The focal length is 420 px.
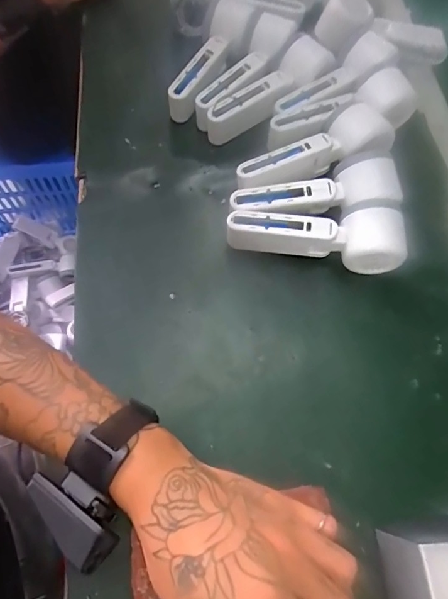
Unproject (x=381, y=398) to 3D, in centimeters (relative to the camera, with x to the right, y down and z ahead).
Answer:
(14.1, 8.8, 37.4)

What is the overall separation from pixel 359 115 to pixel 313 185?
0.307 ft

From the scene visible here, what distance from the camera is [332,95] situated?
44.2 cm

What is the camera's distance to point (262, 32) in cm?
45.8

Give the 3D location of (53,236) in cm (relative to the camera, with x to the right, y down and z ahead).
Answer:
(-38.5, -14.1, 92.6)

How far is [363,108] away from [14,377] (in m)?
0.400

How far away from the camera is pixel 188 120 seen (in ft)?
1.546

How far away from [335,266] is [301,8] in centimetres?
32.2

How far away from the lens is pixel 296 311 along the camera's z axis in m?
0.398

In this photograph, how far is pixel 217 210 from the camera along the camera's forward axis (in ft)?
1.418

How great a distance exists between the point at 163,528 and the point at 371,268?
0.285 m

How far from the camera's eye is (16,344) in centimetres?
30.2

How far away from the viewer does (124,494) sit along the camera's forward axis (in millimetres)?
259

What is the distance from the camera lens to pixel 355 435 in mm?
362

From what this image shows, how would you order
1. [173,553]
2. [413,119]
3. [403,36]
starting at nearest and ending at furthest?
[173,553]
[413,119]
[403,36]

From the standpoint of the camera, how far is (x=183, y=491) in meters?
0.259

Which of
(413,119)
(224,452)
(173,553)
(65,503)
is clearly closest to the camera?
(173,553)

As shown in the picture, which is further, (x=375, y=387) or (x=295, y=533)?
(x=375, y=387)

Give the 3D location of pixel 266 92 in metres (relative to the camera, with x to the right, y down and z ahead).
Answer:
(0.045, -0.220, 0.439)

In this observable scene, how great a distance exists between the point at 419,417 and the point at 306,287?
0.496ft

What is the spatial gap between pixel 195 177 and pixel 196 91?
8.9 centimetres

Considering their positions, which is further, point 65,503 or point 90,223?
point 90,223

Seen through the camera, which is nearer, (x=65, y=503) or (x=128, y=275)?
(x=65, y=503)
